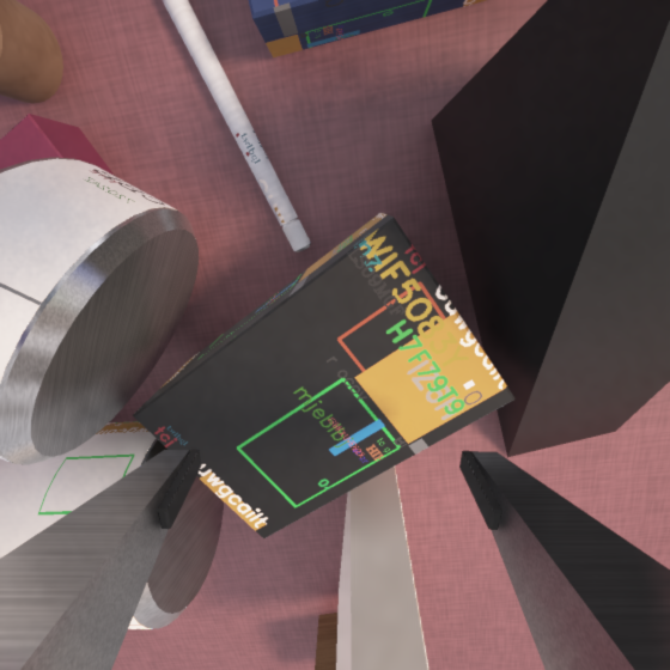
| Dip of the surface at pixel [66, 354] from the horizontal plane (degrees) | 90 deg |
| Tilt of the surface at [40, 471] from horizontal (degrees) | 69 deg |
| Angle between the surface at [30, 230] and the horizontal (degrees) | 47 deg |
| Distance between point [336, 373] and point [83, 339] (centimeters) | 6.6 centimetres |
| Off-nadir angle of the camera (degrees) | 20 deg |
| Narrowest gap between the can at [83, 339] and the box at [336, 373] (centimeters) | 0.9 centimetres |
